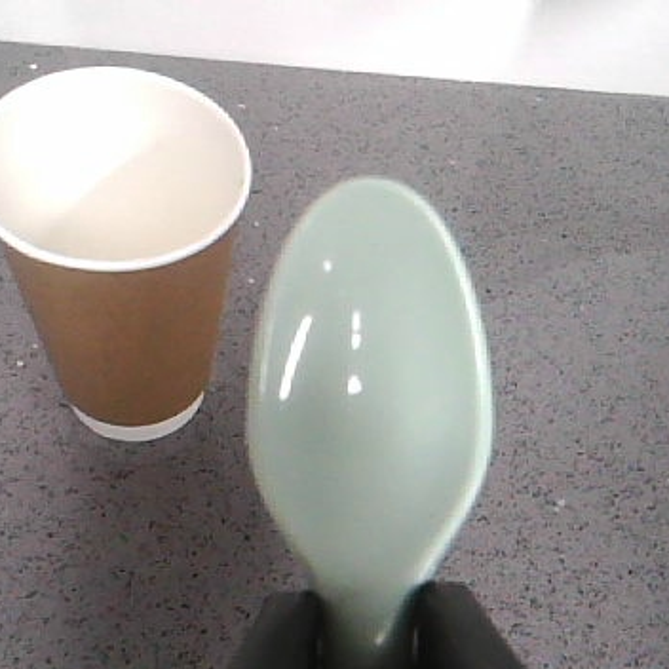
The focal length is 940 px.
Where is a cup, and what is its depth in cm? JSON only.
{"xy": [107, 172], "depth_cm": 34.2}
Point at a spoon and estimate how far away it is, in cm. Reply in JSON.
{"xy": [369, 436], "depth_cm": 12.4}
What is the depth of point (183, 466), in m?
0.396
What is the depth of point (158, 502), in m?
0.386
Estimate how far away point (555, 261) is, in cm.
48.7
